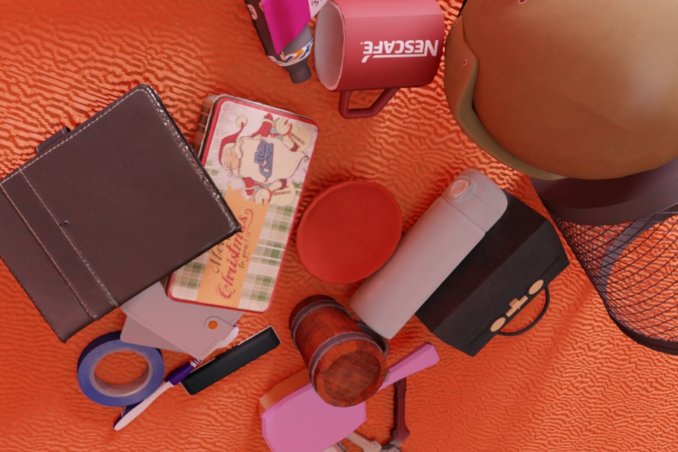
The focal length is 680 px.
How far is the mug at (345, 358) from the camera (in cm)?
76.0
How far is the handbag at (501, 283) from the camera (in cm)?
83.4
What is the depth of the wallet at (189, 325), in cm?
73.0
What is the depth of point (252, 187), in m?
0.648
